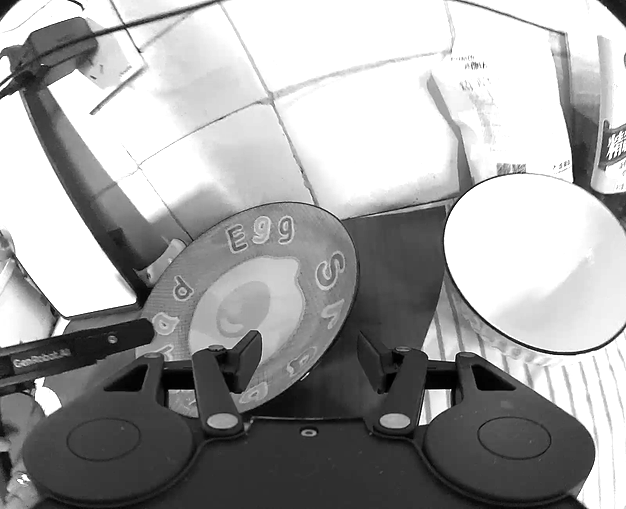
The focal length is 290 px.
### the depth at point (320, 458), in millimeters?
around 48 mm

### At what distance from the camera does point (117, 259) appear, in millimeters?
around 266 mm

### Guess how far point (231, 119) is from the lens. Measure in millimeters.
around 210 mm

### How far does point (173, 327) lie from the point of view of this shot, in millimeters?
around 241 mm

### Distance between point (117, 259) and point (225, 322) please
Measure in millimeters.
around 152 mm

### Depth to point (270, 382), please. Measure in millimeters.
around 168 mm

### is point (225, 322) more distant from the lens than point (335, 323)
yes

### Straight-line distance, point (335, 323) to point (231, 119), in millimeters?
around 180 mm

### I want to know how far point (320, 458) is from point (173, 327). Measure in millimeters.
around 231 mm

